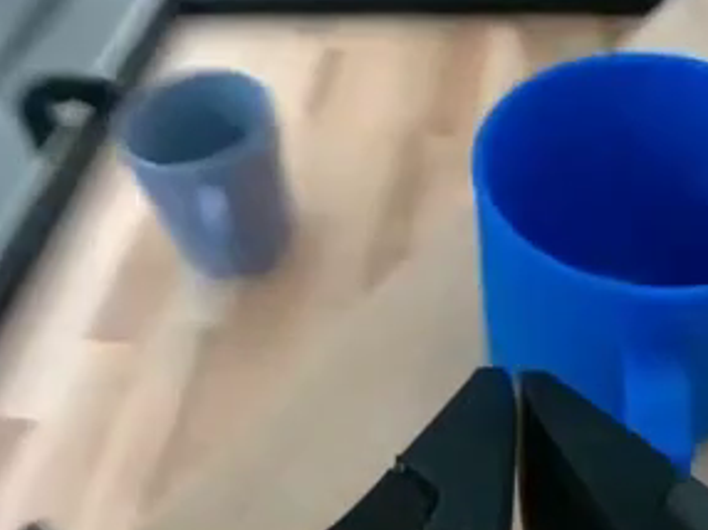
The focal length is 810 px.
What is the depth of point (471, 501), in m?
0.068
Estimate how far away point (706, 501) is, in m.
0.069
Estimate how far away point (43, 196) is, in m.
0.569
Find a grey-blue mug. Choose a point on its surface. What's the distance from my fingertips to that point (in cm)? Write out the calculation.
Where the fingertips would meet: at (514, 404), depth: about 11.0 cm
Grey-blue mug: at (199, 122), depth: about 47.9 cm
Ahead = object depth - fingertip depth = 47.9 - 11.0 = 36.9 cm
Right of the fingertips: about -15.4 cm
Down from the fingertips: about -10.3 cm
Total distance = sqrt(ahead^2 + right^2 + down^2) = sqrt(36.9^2 + (-15.4)^2 + (-10.3)^2) = 41.3 cm
